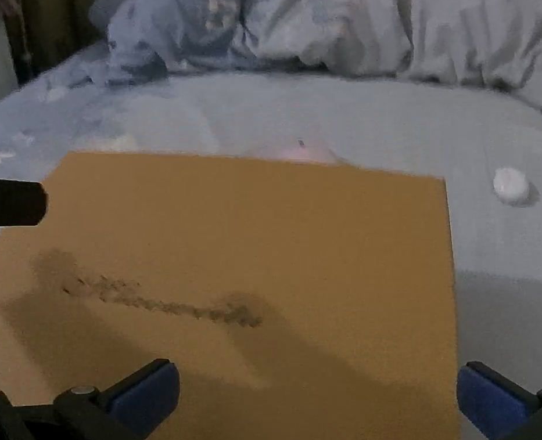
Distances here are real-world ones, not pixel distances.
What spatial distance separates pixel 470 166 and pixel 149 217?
16.50 inches

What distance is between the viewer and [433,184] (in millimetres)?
264

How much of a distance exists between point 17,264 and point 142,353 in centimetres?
11.8

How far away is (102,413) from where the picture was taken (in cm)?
7.9

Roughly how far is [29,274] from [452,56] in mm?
771

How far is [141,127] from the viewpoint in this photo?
2.089 feet

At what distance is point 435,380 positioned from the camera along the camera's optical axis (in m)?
0.15

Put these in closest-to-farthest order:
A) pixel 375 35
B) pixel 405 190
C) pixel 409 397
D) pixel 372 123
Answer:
1. pixel 409 397
2. pixel 405 190
3. pixel 372 123
4. pixel 375 35

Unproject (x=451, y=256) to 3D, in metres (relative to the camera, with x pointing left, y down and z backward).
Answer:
(-0.095, 0.018, -0.216)

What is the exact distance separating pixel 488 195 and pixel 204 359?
1.328ft

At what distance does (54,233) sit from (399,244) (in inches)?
8.22

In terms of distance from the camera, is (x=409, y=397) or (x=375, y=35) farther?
(x=375, y=35)

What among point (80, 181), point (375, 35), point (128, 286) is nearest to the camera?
point (128, 286)

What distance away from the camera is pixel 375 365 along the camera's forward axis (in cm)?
16.3

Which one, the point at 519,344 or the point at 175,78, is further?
the point at 175,78

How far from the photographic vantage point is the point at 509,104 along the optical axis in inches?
26.74

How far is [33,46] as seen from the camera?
4.143ft

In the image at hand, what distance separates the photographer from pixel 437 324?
0.18 meters

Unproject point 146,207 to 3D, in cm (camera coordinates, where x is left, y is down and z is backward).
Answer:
(7.6, -0.9, -26.0)

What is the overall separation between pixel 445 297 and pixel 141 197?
18.9cm

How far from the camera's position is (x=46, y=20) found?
1.22 m

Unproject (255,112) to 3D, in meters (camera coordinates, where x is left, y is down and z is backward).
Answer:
(0.026, -0.164, -0.648)

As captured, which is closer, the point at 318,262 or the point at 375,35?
the point at 318,262
